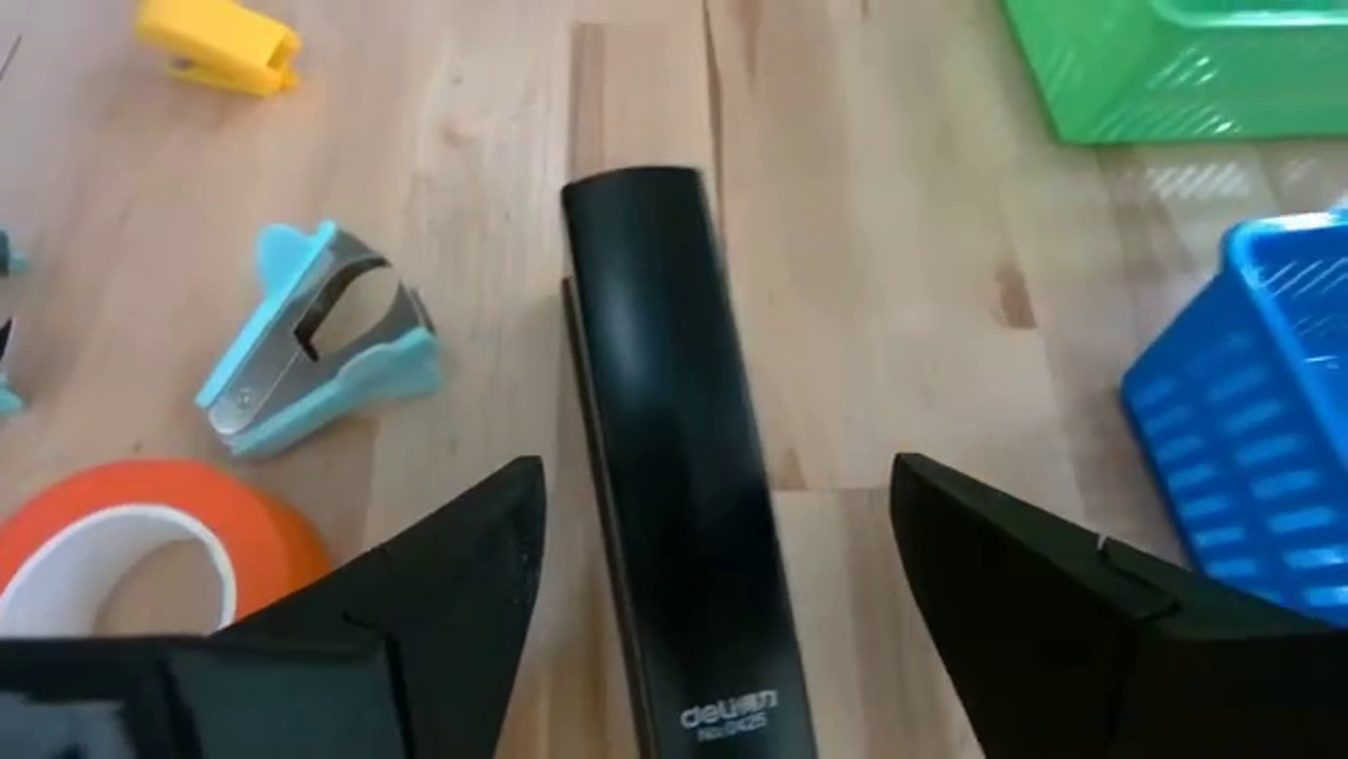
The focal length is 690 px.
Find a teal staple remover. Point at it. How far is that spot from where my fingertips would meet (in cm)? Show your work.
Where the fingertips would meet: pixel (735, 493), depth ≈ 10.9 cm
Teal staple remover: pixel (279, 391), depth ≈ 15.4 cm
Ahead = object depth - fingertip depth = 15.4 - 10.9 = 4.5 cm
Right of the fingertips ≈ -9.9 cm
Down from the fingertips ≈ -1.5 cm
Straight-line distance = sqrt(ahead^2 + right^2 + down^2) = sqrt(4.5^2 + (-9.9)^2 + (-1.5)^2) = 11.0 cm
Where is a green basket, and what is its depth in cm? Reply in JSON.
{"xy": [1159, 70], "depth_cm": 18.1}
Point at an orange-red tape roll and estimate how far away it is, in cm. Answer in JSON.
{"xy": [129, 507], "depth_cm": 13.3}
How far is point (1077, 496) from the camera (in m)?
0.172
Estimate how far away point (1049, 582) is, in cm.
7.4
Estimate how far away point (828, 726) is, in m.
0.150
